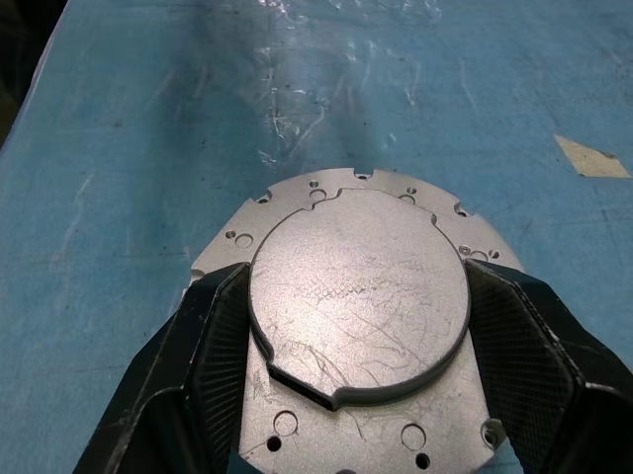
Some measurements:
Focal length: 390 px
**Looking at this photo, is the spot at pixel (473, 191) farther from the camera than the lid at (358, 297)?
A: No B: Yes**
B

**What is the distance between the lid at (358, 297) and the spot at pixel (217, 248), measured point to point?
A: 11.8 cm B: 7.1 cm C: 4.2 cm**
C

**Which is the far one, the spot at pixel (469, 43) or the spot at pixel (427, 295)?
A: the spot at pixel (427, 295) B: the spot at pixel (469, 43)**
B

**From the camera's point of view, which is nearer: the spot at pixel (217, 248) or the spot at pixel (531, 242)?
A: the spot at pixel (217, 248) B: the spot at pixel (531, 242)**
A

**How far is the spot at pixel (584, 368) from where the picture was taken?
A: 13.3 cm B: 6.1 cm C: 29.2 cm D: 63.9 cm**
B

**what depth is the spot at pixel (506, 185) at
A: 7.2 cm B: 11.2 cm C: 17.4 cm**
C

